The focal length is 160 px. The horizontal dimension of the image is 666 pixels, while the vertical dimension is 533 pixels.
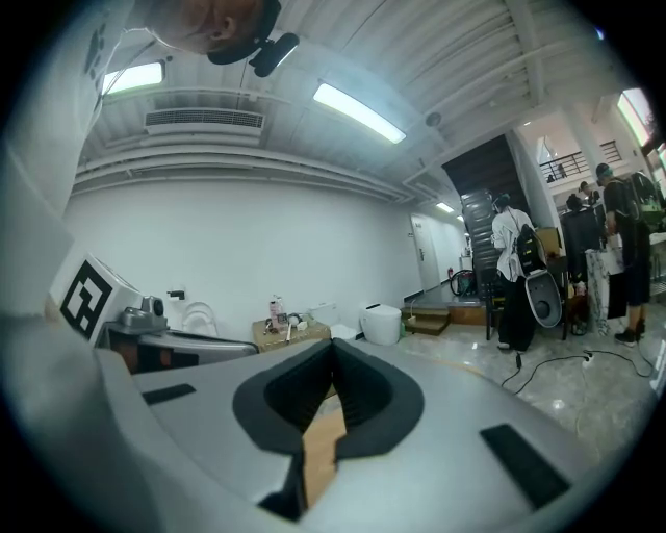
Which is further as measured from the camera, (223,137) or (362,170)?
(362,170)

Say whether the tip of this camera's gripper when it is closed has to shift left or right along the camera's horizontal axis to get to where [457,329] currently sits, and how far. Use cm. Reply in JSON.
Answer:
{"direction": "right", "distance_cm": 175.7}

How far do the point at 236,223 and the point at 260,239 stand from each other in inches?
13.64

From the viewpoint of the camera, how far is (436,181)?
2.796 metres

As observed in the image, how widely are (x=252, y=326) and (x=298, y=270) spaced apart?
84.9 cm

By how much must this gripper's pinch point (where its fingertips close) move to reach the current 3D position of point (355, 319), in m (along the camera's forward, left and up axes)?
(2.158, -0.343, -0.784)

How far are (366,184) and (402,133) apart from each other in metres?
1.084

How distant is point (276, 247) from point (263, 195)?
72.4 centimetres

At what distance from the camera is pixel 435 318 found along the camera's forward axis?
209.5cm

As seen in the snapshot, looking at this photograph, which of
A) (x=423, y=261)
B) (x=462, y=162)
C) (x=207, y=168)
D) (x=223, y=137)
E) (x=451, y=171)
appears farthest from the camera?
(x=423, y=261)

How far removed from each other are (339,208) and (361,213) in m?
0.468

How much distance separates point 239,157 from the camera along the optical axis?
142.3cm

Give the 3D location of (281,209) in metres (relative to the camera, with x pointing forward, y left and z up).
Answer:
(1.951, 0.676, 0.704)

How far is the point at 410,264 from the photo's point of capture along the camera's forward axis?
3258mm

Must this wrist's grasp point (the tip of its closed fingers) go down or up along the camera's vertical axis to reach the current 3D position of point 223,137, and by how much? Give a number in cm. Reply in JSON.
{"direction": "up", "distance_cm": 131.8}

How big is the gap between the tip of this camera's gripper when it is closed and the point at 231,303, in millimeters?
1797

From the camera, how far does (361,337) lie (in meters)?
2.253

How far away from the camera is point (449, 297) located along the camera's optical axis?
2.553 metres

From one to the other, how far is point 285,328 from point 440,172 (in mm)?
3450

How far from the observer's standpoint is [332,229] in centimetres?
231.4

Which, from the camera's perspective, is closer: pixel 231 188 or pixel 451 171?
pixel 231 188

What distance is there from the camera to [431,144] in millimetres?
1865

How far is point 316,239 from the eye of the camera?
214.6cm

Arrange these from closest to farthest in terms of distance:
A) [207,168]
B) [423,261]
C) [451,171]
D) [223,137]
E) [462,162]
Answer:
1. [223,137]
2. [207,168]
3. [462,162]
4. [451,171]
5. [423,261]

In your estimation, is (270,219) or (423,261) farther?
(423,261)

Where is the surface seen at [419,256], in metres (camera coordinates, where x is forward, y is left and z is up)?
(3.529, -2.112, 0.162)

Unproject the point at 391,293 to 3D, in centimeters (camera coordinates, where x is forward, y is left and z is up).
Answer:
(278.5, -109.2, -55.3)
